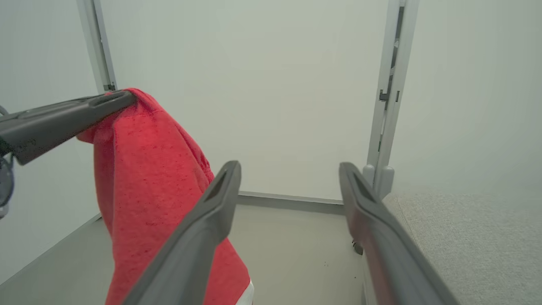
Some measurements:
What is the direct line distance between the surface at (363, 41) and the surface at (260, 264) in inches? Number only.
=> 29.5
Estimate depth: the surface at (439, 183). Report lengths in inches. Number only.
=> 32.2
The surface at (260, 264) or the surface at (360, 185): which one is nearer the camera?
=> surface at (360, 185)
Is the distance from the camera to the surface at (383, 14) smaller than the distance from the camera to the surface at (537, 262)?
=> no
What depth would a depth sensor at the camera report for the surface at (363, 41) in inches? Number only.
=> 28.7
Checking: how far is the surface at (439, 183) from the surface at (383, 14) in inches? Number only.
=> 22.7
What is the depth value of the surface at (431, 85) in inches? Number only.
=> 28.6
